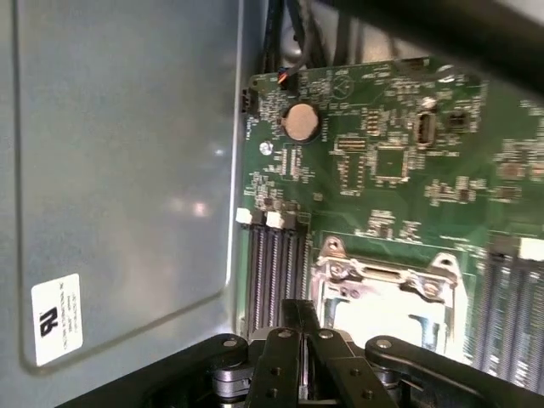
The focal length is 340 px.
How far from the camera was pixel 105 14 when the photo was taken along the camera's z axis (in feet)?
0.409

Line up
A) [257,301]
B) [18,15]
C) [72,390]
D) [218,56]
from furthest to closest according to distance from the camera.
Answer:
1. [257,301]
2. [218,56]
3. [72,390]
4. [18,15]

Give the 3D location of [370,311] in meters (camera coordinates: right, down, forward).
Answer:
(0.050, 0.053, 0.171)

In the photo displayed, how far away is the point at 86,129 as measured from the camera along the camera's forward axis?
0.124 metres

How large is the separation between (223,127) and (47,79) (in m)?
0.097

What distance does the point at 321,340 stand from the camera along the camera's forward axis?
11.4 cm

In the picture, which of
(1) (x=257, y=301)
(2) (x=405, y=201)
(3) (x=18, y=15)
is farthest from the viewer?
(1) (x=257, y=301)

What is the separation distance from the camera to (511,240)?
0.430 ft

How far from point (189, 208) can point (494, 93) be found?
152mm

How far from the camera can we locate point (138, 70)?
141 mm

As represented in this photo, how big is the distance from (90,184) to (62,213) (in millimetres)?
15

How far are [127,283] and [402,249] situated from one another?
13.1 cm

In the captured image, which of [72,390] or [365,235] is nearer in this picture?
[72,390]

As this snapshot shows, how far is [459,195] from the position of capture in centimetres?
15.2

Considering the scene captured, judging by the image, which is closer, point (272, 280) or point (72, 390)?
point (72, 390)

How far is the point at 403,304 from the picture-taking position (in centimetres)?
16.2

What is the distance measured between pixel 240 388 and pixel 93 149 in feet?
0.330

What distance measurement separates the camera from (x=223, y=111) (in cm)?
19.3

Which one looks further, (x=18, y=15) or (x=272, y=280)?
(x=272, y=280)

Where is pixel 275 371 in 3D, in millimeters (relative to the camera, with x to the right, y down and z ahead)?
(1, 44, 90)

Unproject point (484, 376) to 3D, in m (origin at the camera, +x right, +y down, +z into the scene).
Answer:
(0.055, 0.044, 0.087)

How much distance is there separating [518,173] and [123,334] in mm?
186

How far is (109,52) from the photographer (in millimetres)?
128
